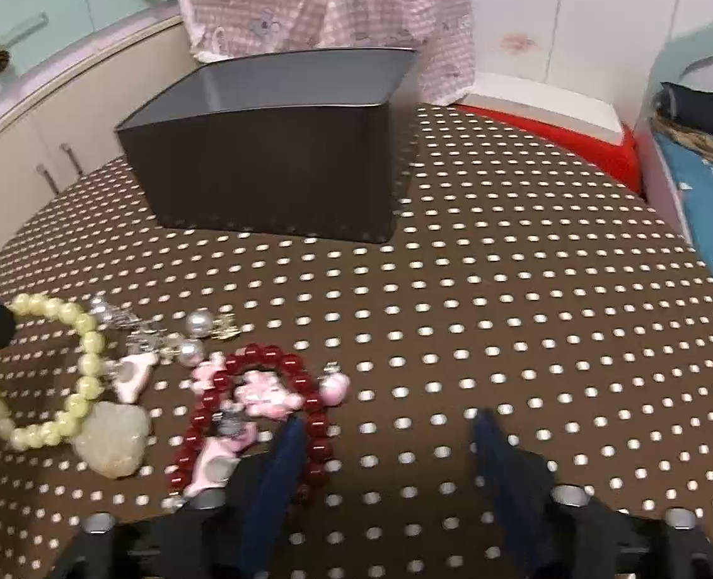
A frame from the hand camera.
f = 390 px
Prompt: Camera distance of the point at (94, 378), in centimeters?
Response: Its depth is about 13.2 cm.

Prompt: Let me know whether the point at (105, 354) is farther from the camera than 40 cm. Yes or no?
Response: no

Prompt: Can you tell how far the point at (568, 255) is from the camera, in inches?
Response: It's 6.6 in away.

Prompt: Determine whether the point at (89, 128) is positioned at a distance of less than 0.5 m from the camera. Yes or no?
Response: no

